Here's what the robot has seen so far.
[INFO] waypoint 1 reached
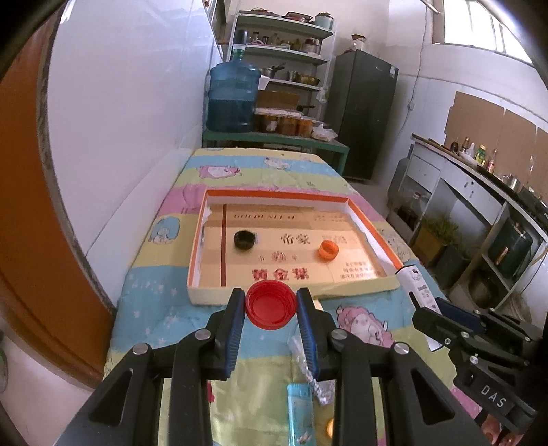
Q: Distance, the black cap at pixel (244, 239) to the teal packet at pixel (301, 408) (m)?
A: The distance is about 0.226 metres.
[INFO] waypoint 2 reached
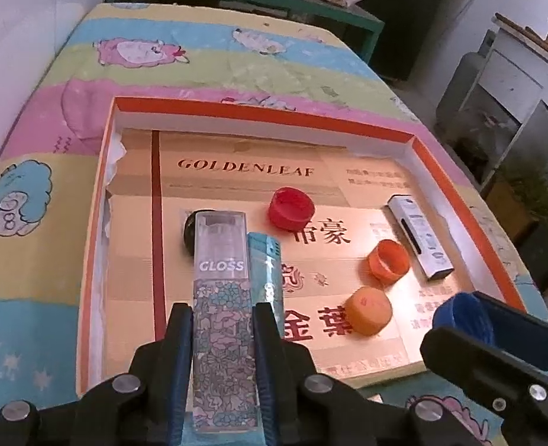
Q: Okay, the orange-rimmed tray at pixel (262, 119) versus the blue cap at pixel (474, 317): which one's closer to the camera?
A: Going with the blue cap.
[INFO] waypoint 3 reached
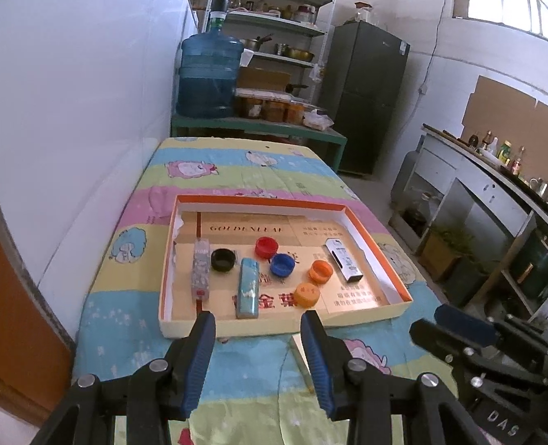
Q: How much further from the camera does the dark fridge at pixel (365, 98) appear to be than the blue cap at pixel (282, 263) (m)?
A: Around 1.584 metres deeper.
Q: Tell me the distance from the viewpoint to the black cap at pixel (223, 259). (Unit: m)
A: About 0.304 metres from the camera.
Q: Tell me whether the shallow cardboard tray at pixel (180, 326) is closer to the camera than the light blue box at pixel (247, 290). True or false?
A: True
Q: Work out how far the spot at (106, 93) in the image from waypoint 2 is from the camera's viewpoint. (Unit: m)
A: Roughly 0.313 metres from the viewpoint.
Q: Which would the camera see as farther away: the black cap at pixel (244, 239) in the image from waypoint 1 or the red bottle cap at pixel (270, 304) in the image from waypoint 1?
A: The black cap is farther.
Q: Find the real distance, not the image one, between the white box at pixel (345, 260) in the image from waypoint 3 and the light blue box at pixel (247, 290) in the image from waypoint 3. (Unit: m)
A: I get 0.155 metres.
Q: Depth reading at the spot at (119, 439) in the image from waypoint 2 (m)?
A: Estimated at 0.059 metres.
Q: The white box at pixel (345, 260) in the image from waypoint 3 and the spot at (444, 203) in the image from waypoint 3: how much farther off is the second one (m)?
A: Close to 0.855 metres.
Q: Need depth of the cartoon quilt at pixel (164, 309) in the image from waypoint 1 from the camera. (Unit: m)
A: Somewhere near 0.208 metres.
